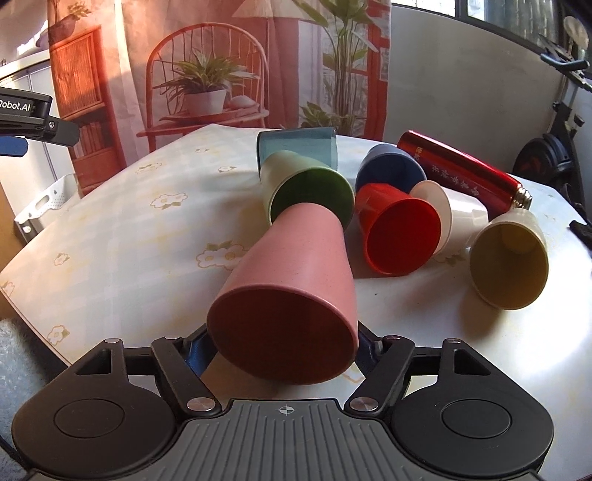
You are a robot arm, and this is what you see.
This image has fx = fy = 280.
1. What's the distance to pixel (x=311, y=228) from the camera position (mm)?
130 millimetres
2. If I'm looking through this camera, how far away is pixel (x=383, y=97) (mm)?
880 millimetres
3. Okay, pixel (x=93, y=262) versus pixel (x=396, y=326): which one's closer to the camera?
Pixel (x=396, y=326)
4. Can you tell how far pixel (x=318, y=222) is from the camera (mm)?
139 millimetres
